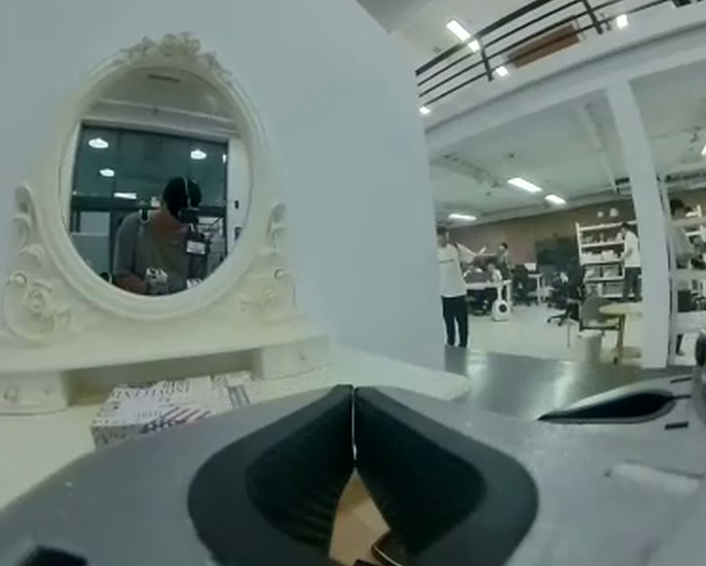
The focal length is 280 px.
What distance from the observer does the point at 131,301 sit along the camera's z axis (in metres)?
0.51

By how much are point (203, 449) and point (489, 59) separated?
13.830 feet

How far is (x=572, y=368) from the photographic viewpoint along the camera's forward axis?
2.44 meters

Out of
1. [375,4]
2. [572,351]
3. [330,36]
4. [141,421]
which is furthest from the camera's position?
[375,4]

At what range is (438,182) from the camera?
4.46 meters

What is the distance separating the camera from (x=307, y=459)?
0.09m

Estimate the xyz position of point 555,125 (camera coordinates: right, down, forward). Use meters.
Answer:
(2.538, -1.892, 2.787)

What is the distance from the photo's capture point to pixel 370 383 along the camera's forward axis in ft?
1.86

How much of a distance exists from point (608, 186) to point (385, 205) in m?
6.70

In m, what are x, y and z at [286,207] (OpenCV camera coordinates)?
(-0.182, -0.205, 0.749)

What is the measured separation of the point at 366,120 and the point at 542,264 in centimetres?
566.0

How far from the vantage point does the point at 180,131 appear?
23.45 inches

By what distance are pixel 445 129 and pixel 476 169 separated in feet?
4.81

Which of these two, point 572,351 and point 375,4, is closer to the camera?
point 572,351

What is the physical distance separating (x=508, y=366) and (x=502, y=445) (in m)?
3.25

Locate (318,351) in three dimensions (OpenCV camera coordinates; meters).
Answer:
(-0.080, 0.162, 0.669)

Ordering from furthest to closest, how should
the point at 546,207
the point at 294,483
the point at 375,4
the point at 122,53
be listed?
1. the point at 546,207
2. the point at 375,4
3. the point at 122,53
4. the point at 294,483

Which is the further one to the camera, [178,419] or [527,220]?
[527,220]

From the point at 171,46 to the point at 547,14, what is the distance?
404.2 cm

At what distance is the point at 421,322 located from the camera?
113.5cm

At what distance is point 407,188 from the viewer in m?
1.11

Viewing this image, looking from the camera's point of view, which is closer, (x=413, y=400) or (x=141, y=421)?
(x=413, y=400)

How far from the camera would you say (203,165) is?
2.114 ft
